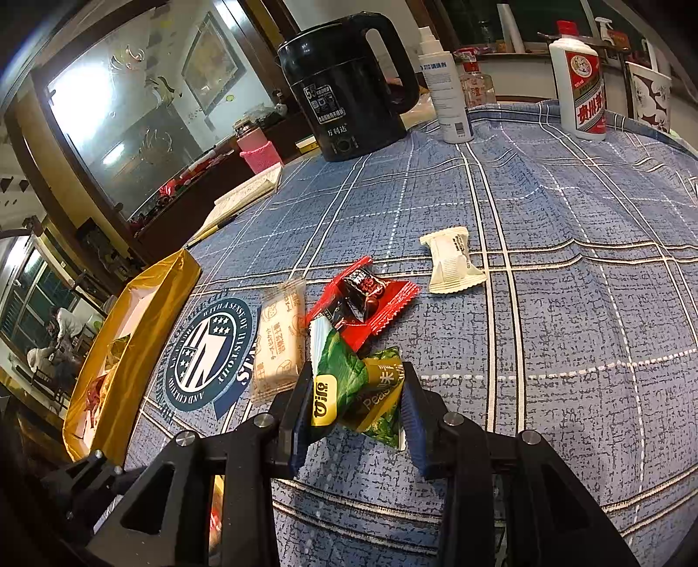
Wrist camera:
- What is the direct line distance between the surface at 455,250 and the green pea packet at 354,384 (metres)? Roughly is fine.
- 0.10 m
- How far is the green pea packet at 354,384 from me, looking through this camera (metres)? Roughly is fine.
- 0.10 m
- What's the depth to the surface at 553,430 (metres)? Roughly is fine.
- 0.08 m
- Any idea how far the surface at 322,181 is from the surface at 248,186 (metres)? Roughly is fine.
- 0.26 m
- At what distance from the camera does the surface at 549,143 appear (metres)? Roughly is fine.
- 0.23 m
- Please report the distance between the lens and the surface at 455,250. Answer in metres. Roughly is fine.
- 0.15 m
